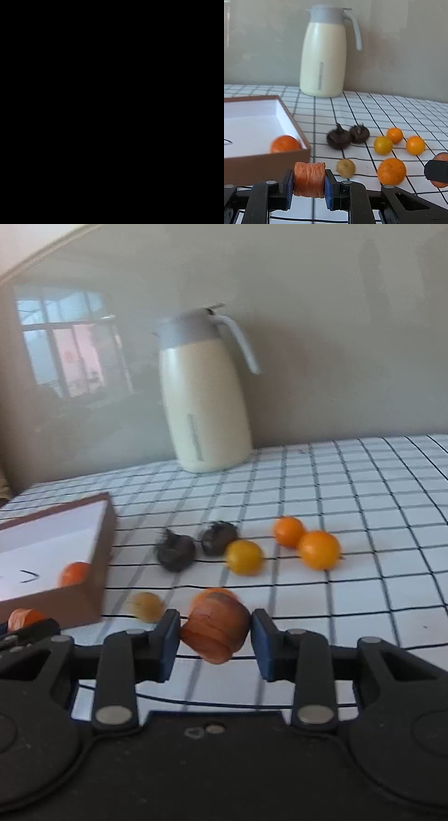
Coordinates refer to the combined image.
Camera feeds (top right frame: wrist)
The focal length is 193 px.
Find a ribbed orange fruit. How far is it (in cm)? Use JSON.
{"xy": [309, 179], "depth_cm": 13.4}
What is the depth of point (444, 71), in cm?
59.8
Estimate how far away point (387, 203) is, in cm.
8.0
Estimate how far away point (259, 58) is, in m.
0.609
